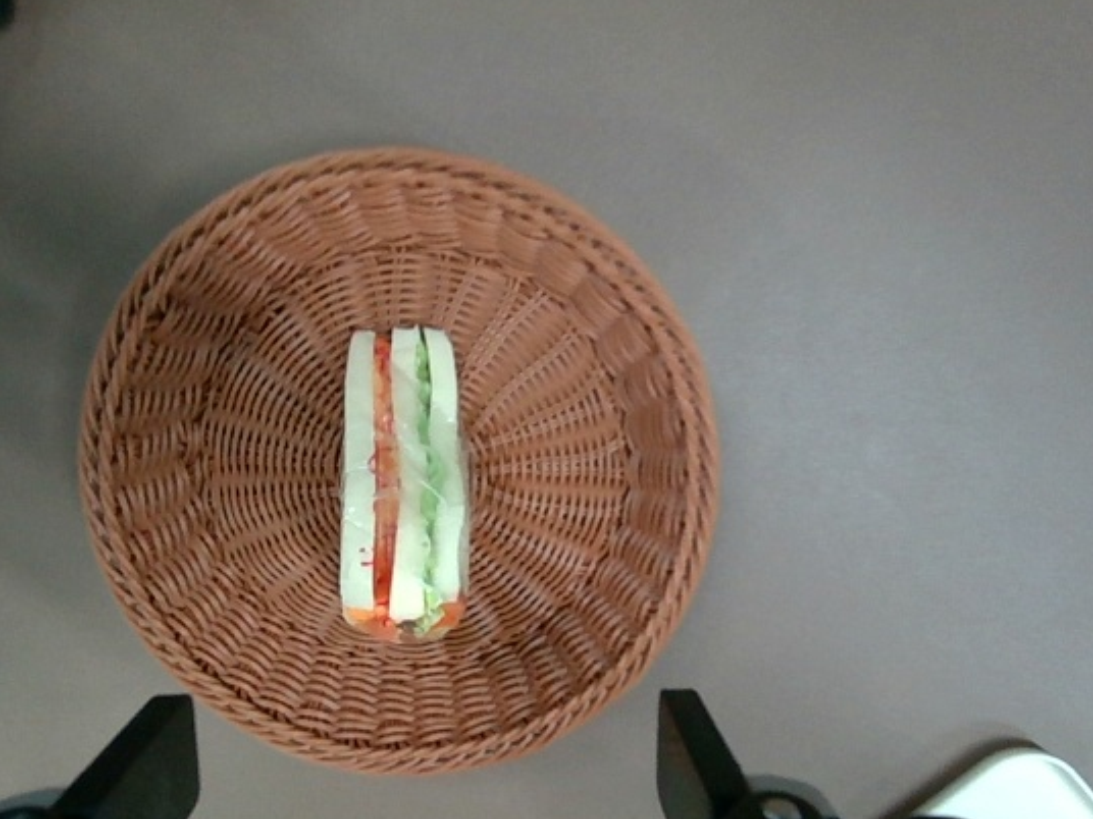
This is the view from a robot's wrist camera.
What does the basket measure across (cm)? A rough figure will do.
29 cm.
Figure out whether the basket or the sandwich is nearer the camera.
The sandwich.
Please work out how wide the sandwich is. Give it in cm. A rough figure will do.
5 cm.
